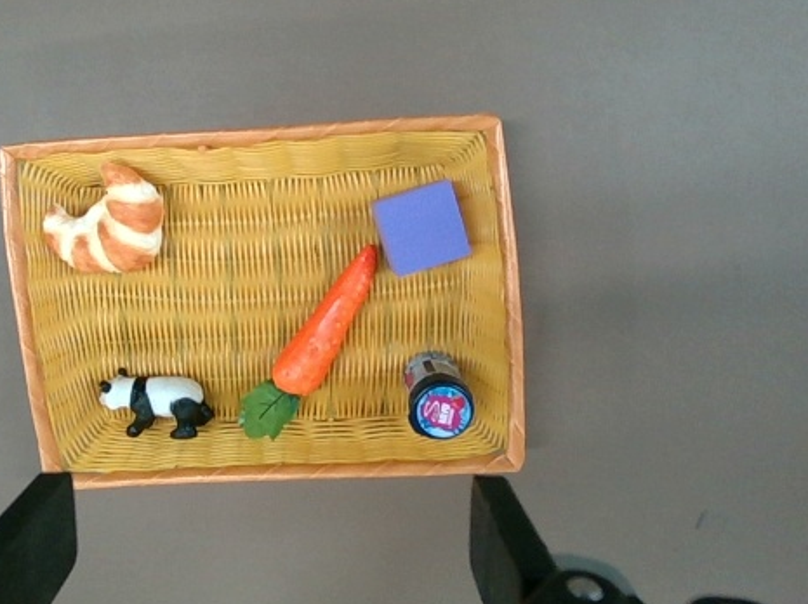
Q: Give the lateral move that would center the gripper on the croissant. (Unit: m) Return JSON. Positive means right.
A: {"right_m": -0.148}
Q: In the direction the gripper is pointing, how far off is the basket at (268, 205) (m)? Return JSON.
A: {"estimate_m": 0.429}
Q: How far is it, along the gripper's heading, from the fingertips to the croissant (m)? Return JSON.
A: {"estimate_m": 0.385}
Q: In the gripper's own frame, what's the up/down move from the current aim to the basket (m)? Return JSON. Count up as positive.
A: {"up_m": 0.073}
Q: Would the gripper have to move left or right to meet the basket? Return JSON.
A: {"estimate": "left"}
